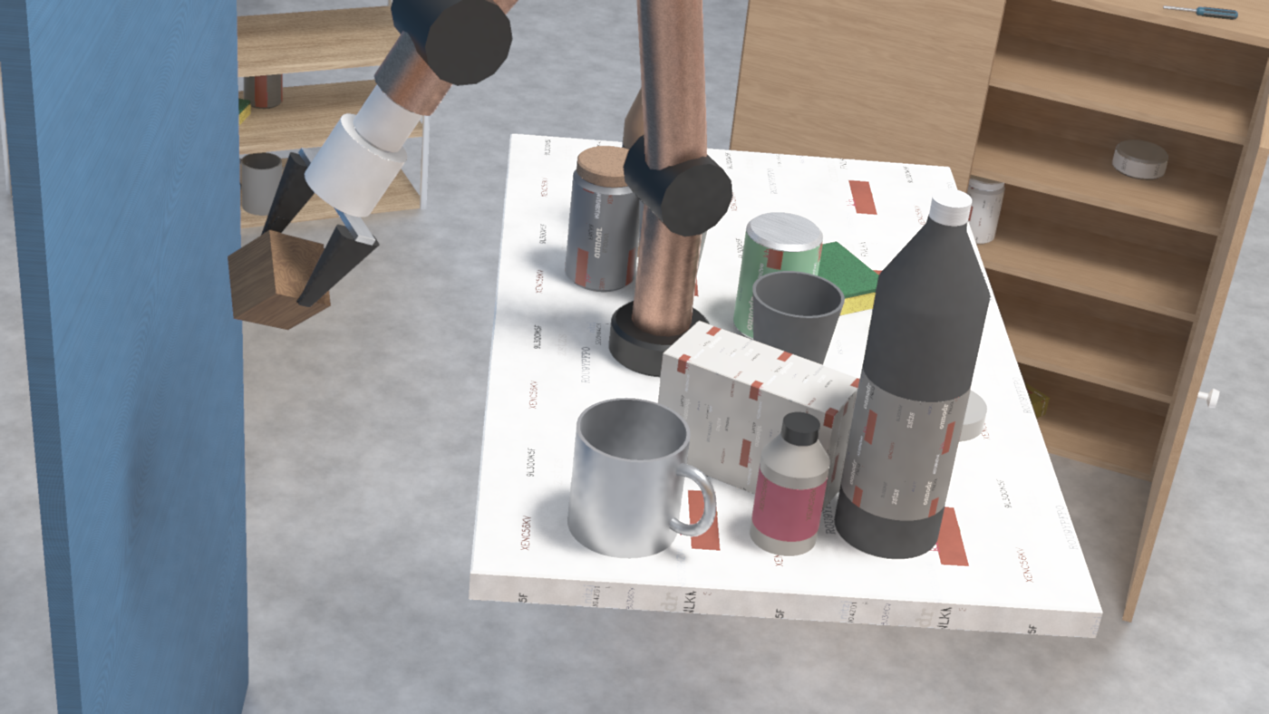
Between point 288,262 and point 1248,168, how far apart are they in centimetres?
159.6

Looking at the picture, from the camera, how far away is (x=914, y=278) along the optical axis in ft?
4.810

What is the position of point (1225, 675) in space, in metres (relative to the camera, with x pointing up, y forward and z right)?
(-0.469, 2.844, 0.871)

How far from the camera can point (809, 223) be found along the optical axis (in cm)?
183.8

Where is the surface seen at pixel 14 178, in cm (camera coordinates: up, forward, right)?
(12.3, 132.2, -42.5)

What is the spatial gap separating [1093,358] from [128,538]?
1.968m

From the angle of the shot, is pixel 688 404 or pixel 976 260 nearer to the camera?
pixel 976 260

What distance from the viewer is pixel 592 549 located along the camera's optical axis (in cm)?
155.6

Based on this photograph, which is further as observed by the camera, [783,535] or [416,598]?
[416,598]

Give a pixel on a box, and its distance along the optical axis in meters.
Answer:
[750,402], 1.602 meters

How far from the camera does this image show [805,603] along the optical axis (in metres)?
1.543

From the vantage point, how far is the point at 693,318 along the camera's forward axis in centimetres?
181.5

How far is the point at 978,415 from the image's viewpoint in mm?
1747

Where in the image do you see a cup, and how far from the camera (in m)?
(796, 313), 1.802 m

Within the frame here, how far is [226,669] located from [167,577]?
50.2 cm

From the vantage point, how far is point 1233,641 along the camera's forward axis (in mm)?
2915

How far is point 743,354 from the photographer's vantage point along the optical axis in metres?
1.634

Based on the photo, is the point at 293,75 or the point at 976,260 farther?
the point at 293,75

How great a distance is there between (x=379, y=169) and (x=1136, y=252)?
79.45 inches
